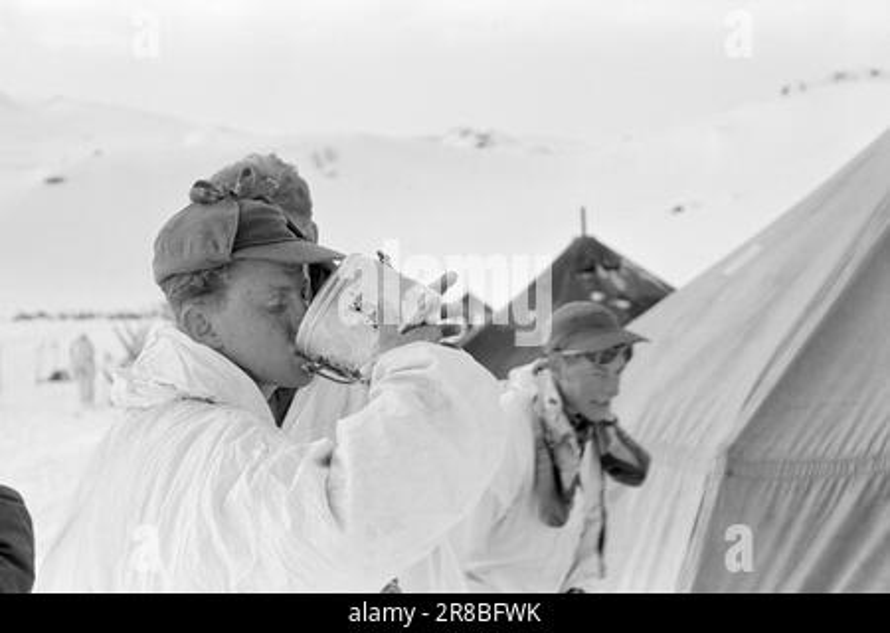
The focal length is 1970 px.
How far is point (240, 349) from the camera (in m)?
2.804
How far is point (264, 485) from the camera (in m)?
2.511
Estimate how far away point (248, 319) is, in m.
2.805
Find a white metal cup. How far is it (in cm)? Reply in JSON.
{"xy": [360, 317], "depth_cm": 262.7}
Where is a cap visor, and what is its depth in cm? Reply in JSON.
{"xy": [289, 252], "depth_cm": 276.9}
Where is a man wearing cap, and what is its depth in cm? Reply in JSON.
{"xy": [236, 452], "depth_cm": 257.8}
